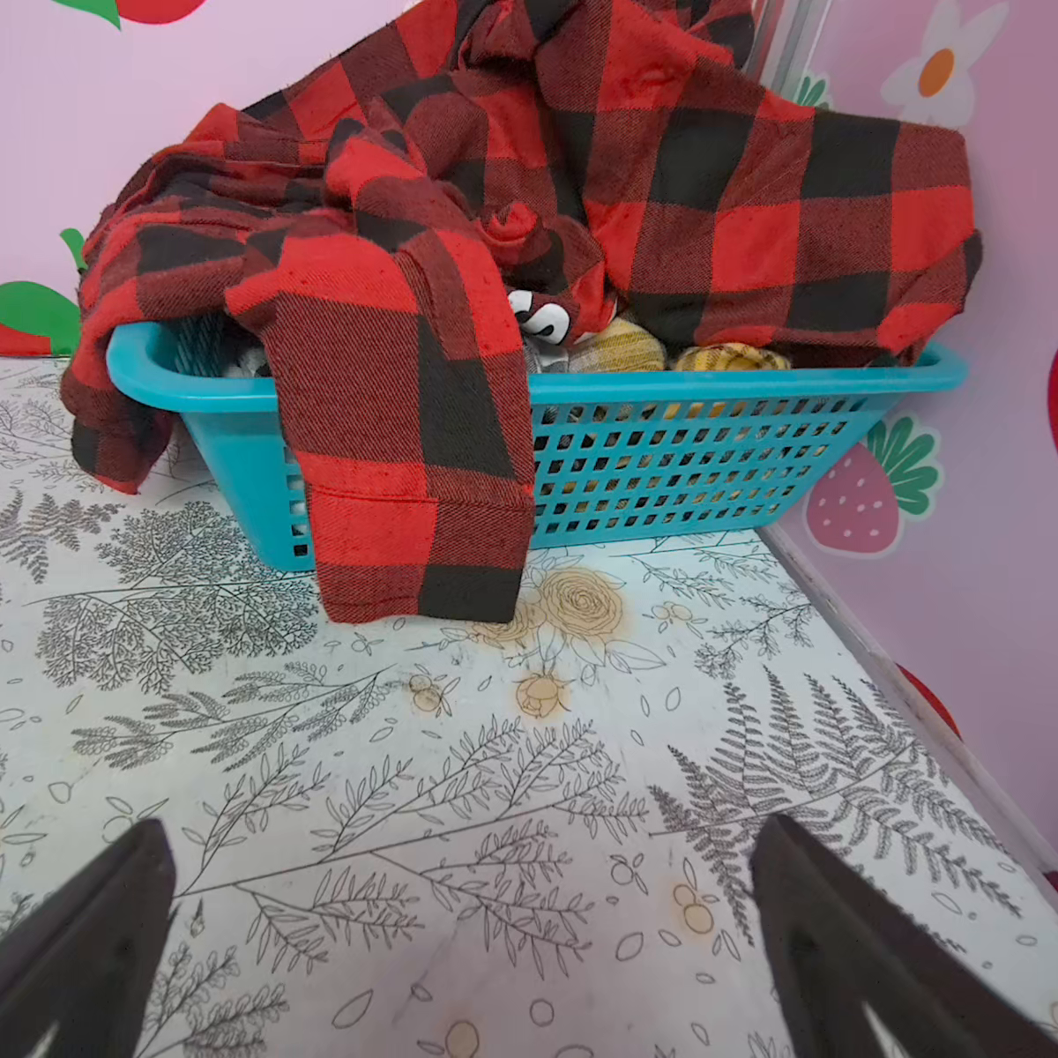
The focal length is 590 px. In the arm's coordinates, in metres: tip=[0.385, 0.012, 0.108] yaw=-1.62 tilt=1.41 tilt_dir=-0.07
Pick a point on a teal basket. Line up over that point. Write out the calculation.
Teal basket: pixel (669, 453)
Going straight down, the gripper lands at: (418, 1056)
Error right in the image: about 0.097 m
Error up in the image: about 0.180 m
Image right, in the arm's axes = (cos(yaw), sin(yaw)) = (cos(-1.62), sin(-1.62)) = (-0.049, -0.999)
Image up, in the arm's axes = (-sin(yaw), cos(yaw)) = (0.999, -0.049)
Move = error right * image right + error up * image up = 0.097 * (-0.049, -0.999) + 0.180 * (0.999, -0.049) = (0.175, -0.106) m
Goal = tip + move = (0.385, 0.012) + (0.175, -0.106) = (0.560, -0.094) m
Distance to move = sqrt(0.175^2 + (-0.106)^2) = 0.205 m
Lined up before the move (within 0.02 m)? 0.205 >= 0.02, so no
